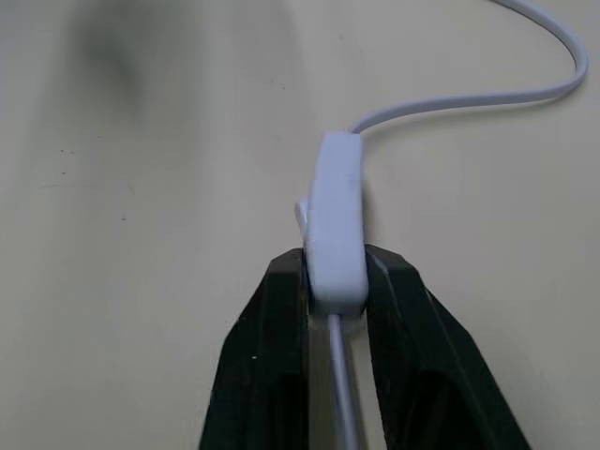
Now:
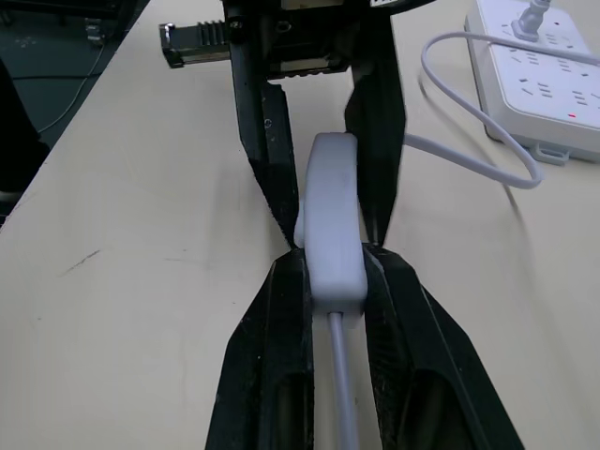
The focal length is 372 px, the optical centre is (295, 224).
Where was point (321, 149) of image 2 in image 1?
moved
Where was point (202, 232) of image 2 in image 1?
[87, 153]
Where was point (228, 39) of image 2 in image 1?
out of view
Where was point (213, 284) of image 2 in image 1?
[99, 208]
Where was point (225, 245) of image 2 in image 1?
[115, 162]
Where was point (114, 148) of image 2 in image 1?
out of view
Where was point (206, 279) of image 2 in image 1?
[91, 205]
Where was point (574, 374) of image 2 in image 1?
[585, 231]
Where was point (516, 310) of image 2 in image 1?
[499, 170]
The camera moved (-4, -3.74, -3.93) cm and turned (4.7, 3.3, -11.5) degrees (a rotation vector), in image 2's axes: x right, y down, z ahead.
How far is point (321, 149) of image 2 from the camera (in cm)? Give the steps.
In image 1: it moved, so can't triangulate
Estimated depth: about 10.7 cm
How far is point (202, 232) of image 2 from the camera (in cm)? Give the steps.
In image 1: (87, 153)
Lens distortion: small
Corrected for the turn = (87, 153) rotated by (-4.7, -3.3, 11.5) degrees = (78, 140)
Disparity in x = 78 - 202 = -124 px
Pixels from centre = 78 - 295 = -217 px
Depth = (focal length * move right - pixels from centre * move ahead) / disparity = (372 * (-4) - (-217) * (-3.93)) / (-124) = (-1488 - 852.81) / (-124) = -2340.81 / (-124) = 18.9 cm
